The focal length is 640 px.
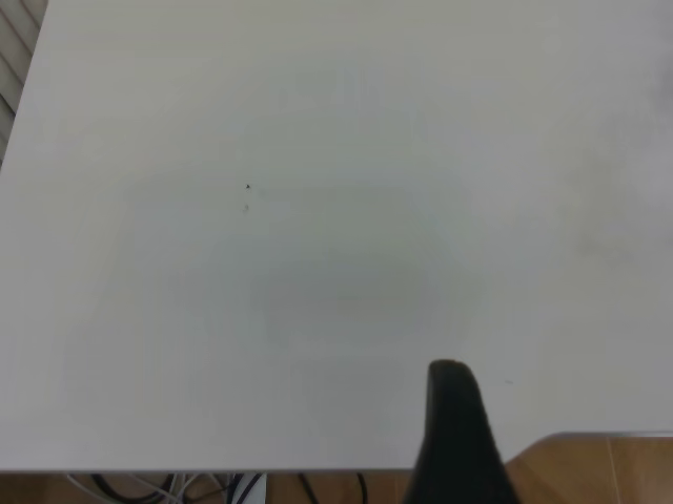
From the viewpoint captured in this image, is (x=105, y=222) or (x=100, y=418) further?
(x=105, y=222)

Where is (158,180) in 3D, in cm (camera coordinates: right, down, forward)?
(-16.3, -7.0, 56.8)

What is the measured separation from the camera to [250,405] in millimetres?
478

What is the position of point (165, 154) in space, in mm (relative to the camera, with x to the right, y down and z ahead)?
(-160, -94, 580)

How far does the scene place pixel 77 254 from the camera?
0.54 metres

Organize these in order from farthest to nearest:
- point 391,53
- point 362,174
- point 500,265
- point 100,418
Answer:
1. point 391,53
2. point 362,174
3. point 500,265
4. point 100,418

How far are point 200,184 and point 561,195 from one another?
0.31m

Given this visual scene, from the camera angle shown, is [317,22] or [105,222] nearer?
[105,222]

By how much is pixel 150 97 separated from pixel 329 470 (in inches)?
14.94

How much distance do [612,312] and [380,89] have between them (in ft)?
0.93

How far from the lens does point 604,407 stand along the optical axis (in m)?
0.47

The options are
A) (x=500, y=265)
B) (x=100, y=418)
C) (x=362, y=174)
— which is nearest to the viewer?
(x=100, y=418)

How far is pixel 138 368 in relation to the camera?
49.4 centimetres

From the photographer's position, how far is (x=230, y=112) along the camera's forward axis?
598 millimetres

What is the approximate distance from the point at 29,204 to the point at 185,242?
144 mm

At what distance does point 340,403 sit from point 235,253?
153mm

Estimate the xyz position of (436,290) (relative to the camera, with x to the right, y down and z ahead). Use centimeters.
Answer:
(7.4, 2.4, 51.3)

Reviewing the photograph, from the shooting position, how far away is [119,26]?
25.59 inches

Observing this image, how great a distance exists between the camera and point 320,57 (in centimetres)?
62.4

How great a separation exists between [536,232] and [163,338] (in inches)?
12.29

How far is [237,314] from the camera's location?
20.09 inches

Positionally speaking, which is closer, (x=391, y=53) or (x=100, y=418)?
(x=100, y=418)

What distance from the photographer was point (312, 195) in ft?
1.82
